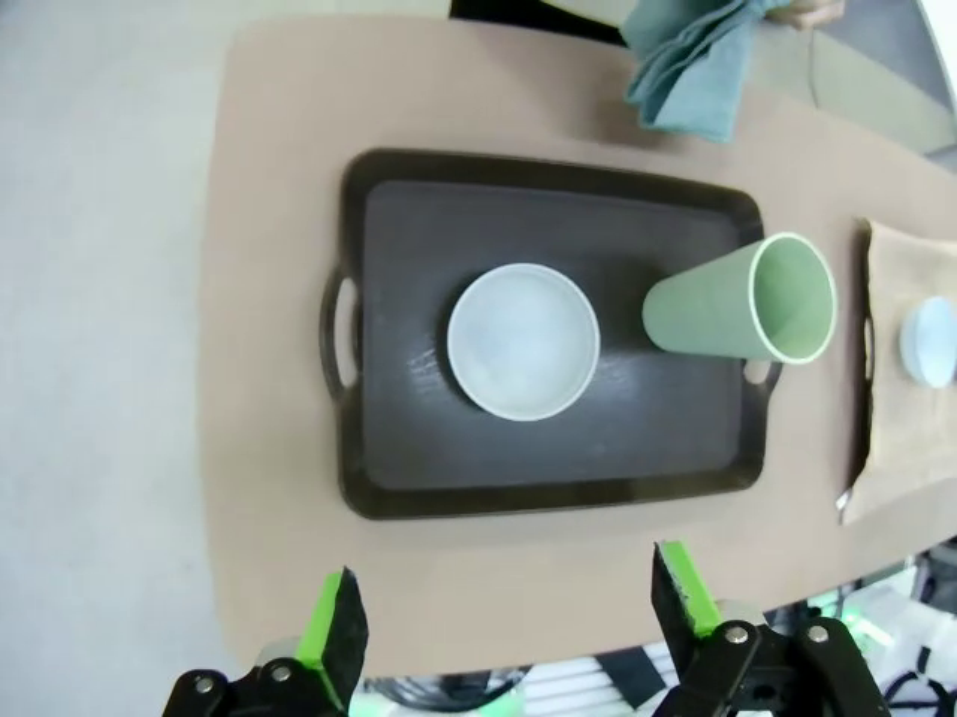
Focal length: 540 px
the dark rectangular tray range from camera - 51.2 centimeters
width across the white bowl located at <524, 327> - 12.5 centimeters
